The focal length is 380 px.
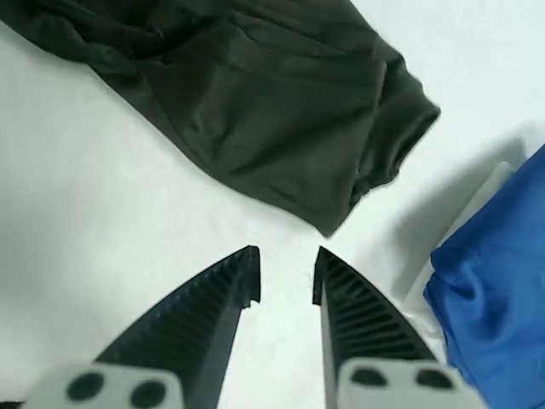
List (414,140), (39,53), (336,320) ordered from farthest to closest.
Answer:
(414,140) > (39,53) > (336,320)

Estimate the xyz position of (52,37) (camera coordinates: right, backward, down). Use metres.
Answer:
(-0.116, -0.195, -0.085)

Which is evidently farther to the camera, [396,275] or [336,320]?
[396,275]

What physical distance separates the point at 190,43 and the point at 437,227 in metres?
0.19

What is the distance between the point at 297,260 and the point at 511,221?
0.12 m

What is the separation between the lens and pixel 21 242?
0.689ft

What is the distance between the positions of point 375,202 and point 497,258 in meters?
0.07

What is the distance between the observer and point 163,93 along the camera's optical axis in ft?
0.68

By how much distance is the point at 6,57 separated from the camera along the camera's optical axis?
0.20 meters

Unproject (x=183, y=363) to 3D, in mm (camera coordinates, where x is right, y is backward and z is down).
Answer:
(-21, -81, 34)

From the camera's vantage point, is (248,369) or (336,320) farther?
(248,369)

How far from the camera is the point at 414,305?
24.2 centimetres

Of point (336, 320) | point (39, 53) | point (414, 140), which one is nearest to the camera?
point (336, 320)

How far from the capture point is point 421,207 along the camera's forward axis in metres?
0.25

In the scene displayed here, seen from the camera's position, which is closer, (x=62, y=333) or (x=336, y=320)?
(x=336, y=320)

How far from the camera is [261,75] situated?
21.5 cm

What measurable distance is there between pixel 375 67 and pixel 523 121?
4.32 inches

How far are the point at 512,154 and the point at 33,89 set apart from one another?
0.940 ft

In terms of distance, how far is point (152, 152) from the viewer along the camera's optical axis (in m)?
0.21

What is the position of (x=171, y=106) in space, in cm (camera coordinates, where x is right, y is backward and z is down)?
(-5.9, -20.7, -5.3)

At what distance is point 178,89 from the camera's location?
8.14 inches

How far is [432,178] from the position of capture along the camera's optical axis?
24.6 cm

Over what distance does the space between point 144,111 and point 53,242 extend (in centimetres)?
8.8
